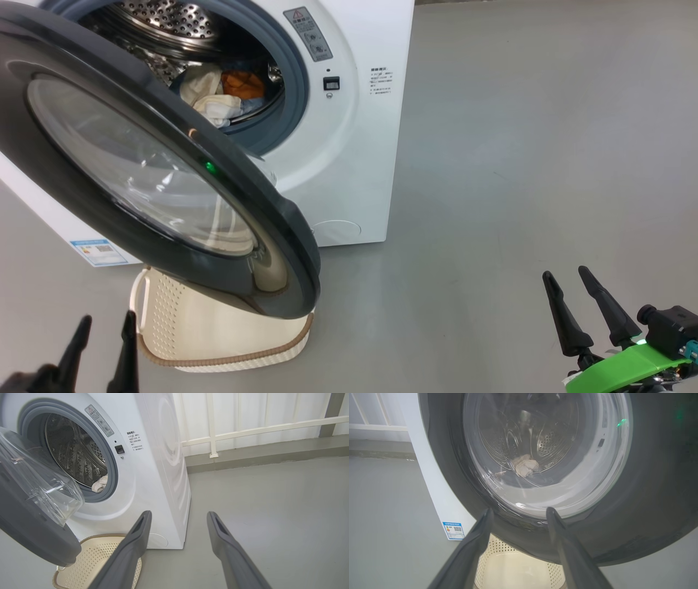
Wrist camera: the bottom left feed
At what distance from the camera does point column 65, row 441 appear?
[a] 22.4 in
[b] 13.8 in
a
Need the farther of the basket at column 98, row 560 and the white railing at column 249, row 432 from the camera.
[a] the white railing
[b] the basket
a
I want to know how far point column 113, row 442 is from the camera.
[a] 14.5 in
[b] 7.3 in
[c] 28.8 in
a
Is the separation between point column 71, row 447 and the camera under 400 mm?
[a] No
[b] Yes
a
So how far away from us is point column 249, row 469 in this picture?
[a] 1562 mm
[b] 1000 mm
b
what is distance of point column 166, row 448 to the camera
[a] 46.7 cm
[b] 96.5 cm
a
